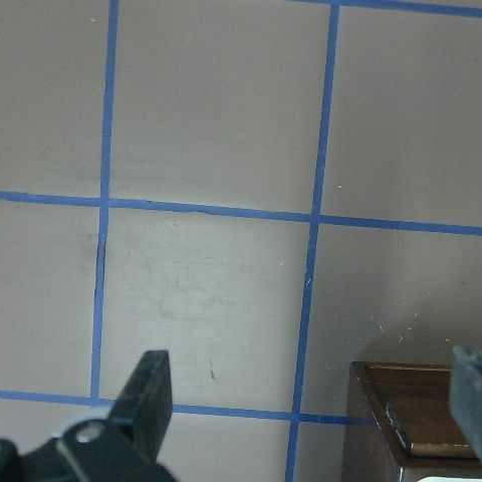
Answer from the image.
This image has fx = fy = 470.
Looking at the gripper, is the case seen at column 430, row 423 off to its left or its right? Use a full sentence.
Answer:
From the hand's current position, the case seen at column 430, row 423 is to the right.
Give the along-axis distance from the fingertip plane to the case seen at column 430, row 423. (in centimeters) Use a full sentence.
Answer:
For the fingertips to be even with the case seen at column 430, row 423, the arm must advance 21.7 centimeters.
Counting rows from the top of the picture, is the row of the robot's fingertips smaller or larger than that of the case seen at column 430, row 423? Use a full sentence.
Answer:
The row number is smaller for the robot's fingertips.
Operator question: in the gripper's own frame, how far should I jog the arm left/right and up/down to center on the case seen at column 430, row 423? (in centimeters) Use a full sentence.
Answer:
The in-plane displacement from the gripper axis to the case seen at column 430, row 423 amounts to 11.5 centimeters right and 16.6 centimeters down.
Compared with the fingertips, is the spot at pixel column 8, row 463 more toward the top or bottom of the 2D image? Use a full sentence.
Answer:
The spot at pixel column 8, row 463 is nearer the bottom of the 2D image than the fingertips.
